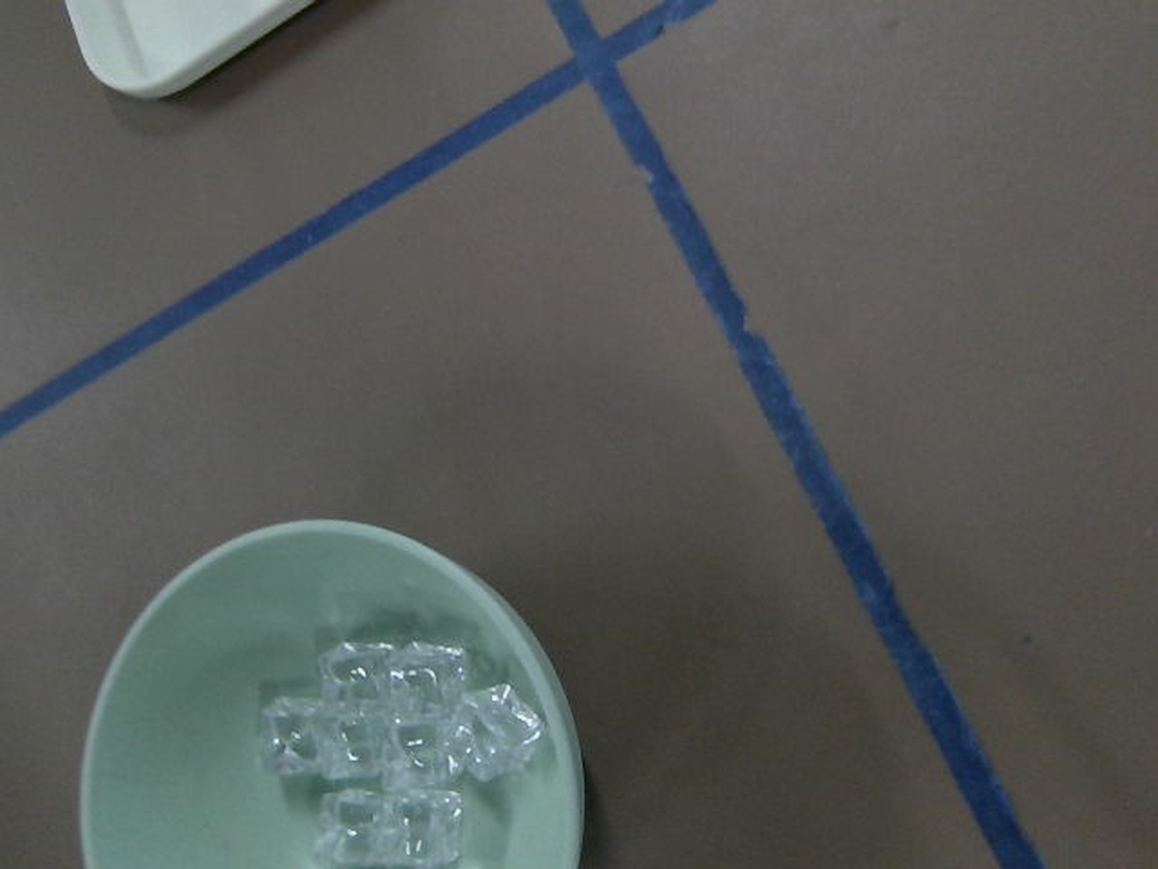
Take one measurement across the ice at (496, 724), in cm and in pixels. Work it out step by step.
Real size ≈ 2.5 cm
Opposite edges: (482, 690), (515, 772)
Apparent size = √((515 − 482)² + (772 − 690)²) = 88 px
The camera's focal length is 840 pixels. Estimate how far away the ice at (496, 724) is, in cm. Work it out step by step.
Distance from the camera = focal length × real size ÷ apparent size = 840 × 2.5 ÷ 88 = 23.9 cm
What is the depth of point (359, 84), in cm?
29.4
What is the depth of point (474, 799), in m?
0.244
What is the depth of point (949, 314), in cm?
23.2
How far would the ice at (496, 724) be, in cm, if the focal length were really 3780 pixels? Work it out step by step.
Distance from the camera = focal length × real size ÷ apparent size = 3780 × 2.5 ÷ 88 = 107.4 cm
